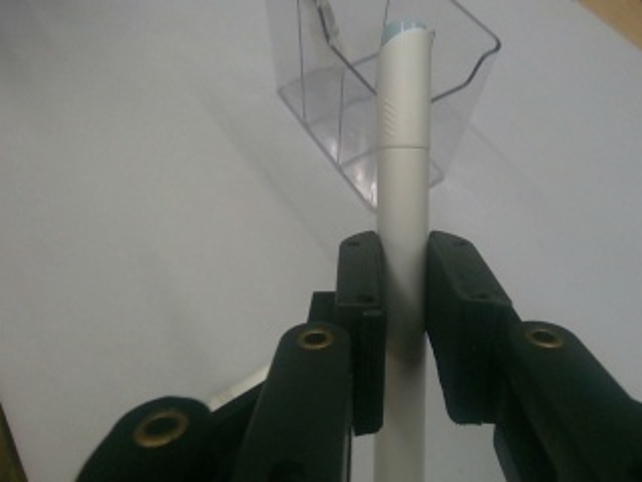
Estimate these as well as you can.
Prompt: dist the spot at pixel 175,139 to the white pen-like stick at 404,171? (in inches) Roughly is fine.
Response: 10 inches.

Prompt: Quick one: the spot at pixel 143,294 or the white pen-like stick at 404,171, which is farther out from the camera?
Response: The spot at pixel 143,294.

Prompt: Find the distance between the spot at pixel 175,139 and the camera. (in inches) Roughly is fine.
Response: 12 inches.

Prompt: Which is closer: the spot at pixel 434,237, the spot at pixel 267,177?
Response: The spot at pixel 434,237.

